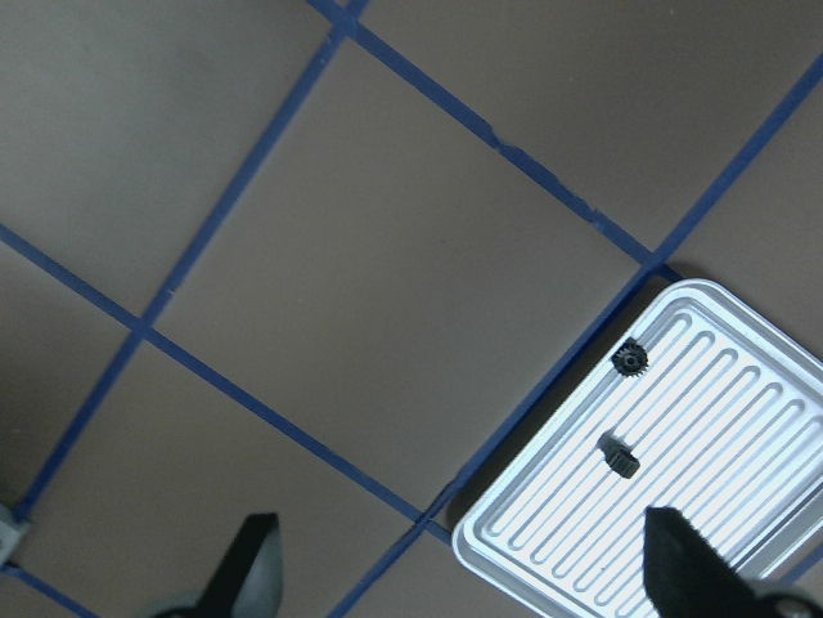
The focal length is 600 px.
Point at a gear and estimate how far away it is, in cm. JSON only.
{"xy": [630, 359], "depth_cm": 38.2}
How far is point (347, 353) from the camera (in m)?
0.41
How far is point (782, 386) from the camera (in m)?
0.39
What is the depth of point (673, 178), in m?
0.36
